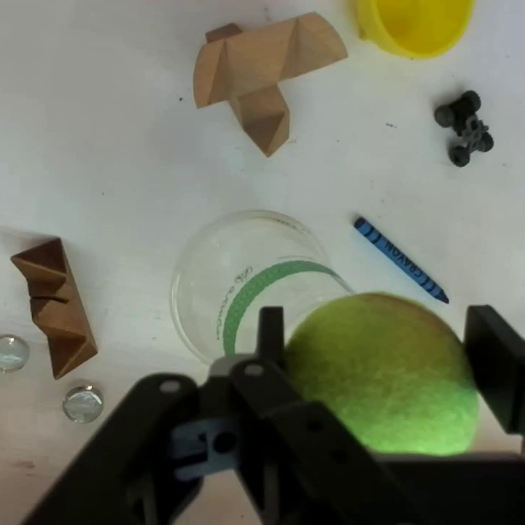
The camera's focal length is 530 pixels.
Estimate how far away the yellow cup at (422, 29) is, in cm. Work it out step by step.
Real span ≈ 5.2 cm
Endpoints: (361, 29), (464, 29)
Span in the image = 464 - 361 = 103 px
Distance = focal length * real span / span in the image = 530 * 5.2 / 103 = 26.8 cm
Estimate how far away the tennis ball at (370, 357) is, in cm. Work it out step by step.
Real span ≈ 5.5 cm
Endpoints: (313, 312), (472, 437)
Span in the image = sqrt((472 - 313)^2 + (437 - 312)^2) = 202 px
Distance = focal length * real span / span in the image = 530 * 5.5 / 202 = 14.4 cm
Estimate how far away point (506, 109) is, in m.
0.328
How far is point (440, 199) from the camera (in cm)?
32.7
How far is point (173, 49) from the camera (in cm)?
26.1
